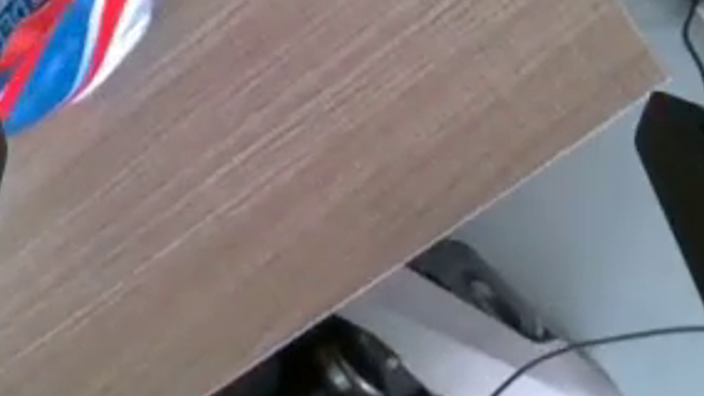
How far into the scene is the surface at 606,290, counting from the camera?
~1178 mm
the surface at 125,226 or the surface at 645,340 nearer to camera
The surface at 125,226
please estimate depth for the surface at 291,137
~326 mm
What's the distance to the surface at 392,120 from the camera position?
~326 mm
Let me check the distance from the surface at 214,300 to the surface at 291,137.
~79 mm
